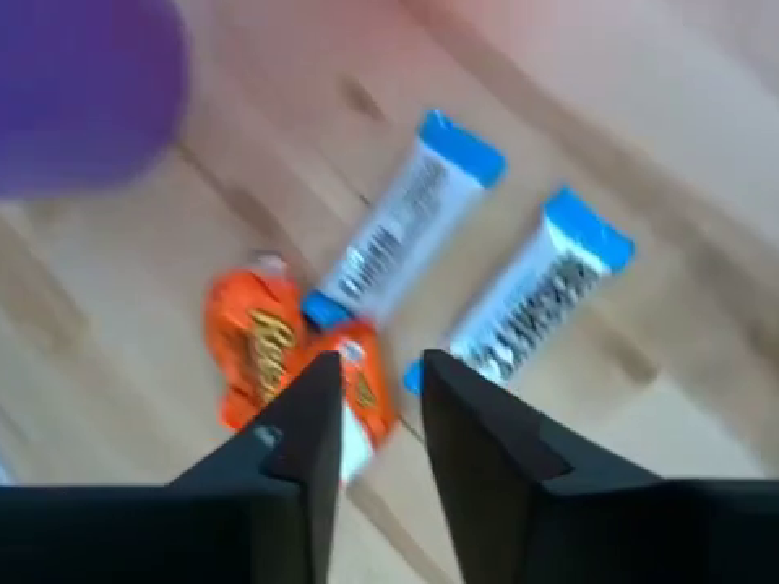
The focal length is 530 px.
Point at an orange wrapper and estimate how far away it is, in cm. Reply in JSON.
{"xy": [253, 317], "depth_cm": 21.4}
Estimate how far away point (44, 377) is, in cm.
28.7
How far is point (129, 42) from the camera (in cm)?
19.2
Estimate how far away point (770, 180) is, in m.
0.17
